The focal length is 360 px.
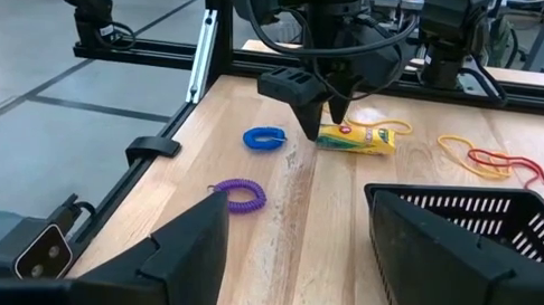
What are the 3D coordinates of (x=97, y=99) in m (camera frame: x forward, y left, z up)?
(2.224, 1.085, 0.328)

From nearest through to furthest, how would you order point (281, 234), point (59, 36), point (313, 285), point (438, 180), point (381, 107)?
point (313, 285)
point (281, 234)
point (438, 180)
point (381, 107)
point (59, 36)

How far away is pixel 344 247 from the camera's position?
0.33 meters

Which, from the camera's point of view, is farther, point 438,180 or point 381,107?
point 381,107

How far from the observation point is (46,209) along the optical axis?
146.9 cm

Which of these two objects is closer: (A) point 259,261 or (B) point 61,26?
(A) point 259,261

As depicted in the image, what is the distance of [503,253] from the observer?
6.8cm

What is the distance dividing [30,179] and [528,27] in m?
3.44

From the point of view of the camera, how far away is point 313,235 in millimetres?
342

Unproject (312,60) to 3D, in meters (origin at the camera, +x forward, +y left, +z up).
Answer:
(0.356, -0.040, 0.090)

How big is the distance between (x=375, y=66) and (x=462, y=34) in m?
0.25

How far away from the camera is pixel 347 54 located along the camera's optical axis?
0.32 metres

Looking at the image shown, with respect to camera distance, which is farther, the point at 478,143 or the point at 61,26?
the point at 61,26

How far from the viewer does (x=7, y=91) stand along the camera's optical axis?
7.430 ft

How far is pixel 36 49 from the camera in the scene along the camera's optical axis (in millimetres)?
2811

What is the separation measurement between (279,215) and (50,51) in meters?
3.11

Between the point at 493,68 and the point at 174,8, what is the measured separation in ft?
11.12

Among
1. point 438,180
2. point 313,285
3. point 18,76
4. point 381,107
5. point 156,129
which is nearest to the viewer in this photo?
point 313,285

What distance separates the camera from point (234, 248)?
1.064ft

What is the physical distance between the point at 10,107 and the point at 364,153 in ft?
7.76

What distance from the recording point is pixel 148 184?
38.7 centimetres

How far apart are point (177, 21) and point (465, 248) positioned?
3571 mm

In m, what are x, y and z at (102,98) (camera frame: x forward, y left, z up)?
(2.239, 1.065, 0.337)
